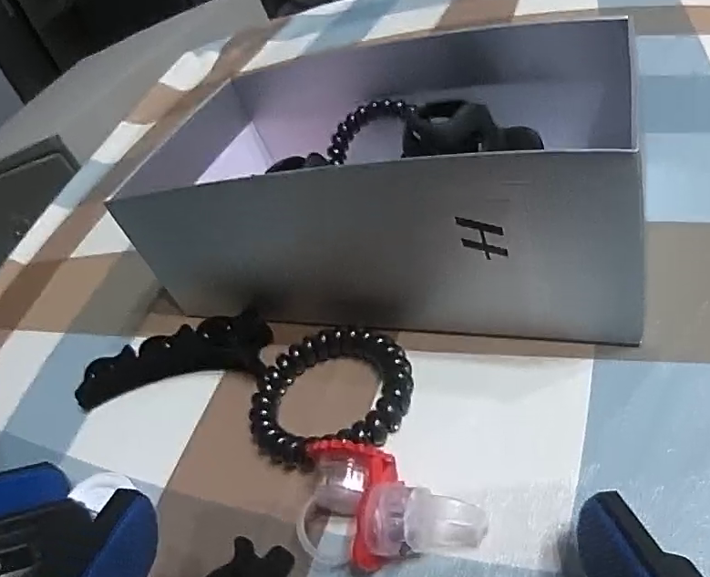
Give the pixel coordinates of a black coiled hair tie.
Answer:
[333,395]

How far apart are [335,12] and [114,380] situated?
476 millimetres

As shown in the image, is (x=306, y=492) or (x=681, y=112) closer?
(x=306, y=492)

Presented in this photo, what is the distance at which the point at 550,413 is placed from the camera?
14.4cm

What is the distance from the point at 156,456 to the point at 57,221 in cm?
29.7

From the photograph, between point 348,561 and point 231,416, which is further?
point 231,416

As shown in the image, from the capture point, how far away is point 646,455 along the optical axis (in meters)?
0.124

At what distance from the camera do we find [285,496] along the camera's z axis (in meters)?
0.155

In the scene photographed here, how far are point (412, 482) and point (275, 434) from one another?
0.045 meters

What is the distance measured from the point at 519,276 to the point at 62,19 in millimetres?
2620

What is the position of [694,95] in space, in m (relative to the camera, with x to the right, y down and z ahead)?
(0.165, -0.099, 0.229)

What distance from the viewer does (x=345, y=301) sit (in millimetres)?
186

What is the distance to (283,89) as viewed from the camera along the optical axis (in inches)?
9.81

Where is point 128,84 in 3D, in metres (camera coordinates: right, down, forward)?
(-0.227, -0.209, 0.509)

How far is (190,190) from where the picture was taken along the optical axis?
6.89 inches

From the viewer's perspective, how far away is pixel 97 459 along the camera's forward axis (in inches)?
7.67

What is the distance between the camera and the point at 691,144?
0.204m

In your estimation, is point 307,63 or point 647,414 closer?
point 647,414

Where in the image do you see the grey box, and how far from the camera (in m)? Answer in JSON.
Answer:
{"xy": [401, 253], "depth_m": 0.159}
